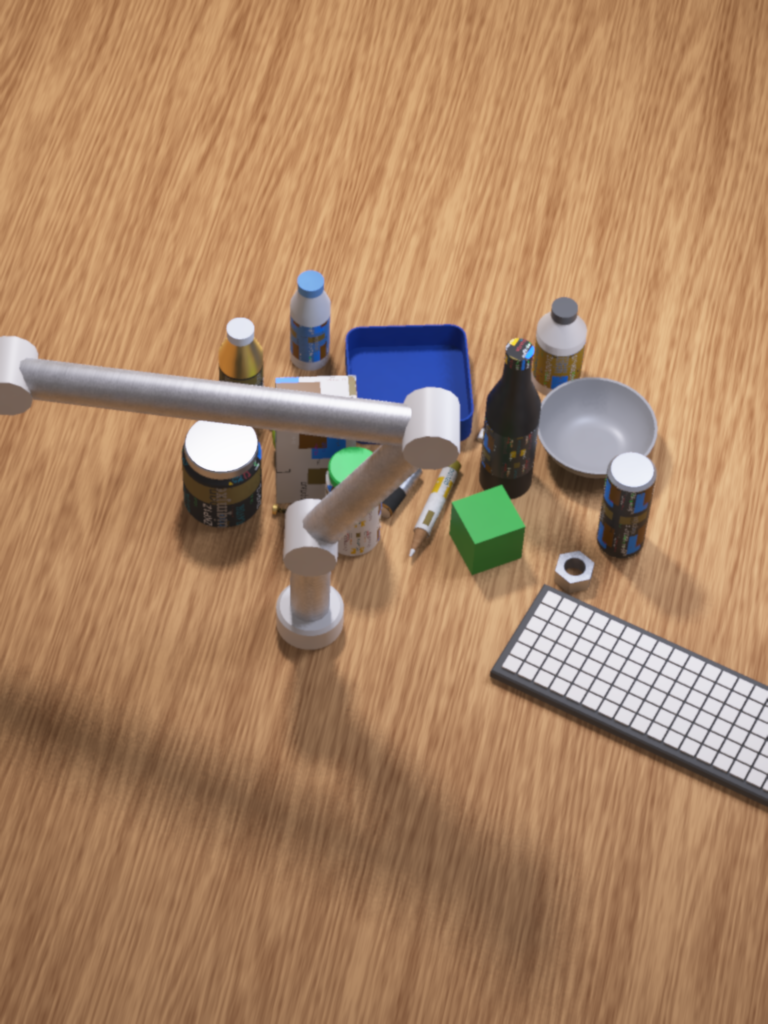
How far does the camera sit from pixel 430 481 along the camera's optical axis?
3145 mm

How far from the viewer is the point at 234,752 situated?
2.93m

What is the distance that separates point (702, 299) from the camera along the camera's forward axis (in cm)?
331.3

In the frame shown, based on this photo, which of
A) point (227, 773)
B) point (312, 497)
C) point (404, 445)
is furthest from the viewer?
point (312, 497)

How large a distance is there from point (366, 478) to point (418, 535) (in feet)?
0.99

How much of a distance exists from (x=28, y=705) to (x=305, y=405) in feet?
1.56

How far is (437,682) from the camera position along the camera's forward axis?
2991 mm

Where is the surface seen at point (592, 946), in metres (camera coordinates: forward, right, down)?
(2.814, 0.210, 0.437)

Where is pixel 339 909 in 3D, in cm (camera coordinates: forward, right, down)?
(283.0, -4.5, 40.2)

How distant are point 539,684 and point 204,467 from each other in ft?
1.41

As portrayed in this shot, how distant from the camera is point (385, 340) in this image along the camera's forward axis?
3243mm

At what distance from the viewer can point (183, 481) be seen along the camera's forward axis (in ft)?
10.09

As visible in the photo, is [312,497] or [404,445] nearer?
[404,445]

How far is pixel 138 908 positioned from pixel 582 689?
526 millimetres

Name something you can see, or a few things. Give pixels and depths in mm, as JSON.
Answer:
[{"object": "cube", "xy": [487, 530], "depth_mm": 3034}, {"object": "bottle", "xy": [511, 424], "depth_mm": 3021}]

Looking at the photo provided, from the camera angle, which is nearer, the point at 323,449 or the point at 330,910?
the point at 330,910

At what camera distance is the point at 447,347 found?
3254mm

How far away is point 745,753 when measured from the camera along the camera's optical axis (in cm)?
293.1
